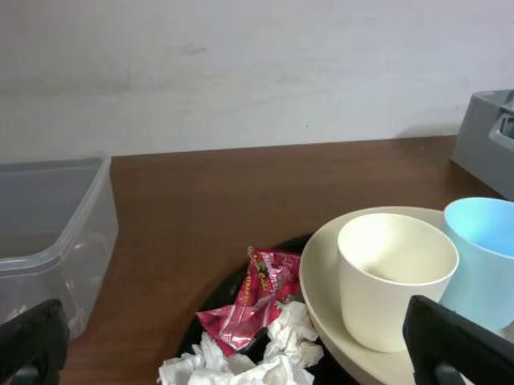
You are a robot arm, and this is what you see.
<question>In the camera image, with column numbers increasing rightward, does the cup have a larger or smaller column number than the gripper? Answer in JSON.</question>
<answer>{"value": "larger"}</answer>
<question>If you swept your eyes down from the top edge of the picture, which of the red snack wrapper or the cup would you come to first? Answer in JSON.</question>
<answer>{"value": "the cup"}</answer>
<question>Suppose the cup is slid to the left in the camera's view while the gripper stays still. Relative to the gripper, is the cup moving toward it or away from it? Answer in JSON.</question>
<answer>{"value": "toward it"}</answer>
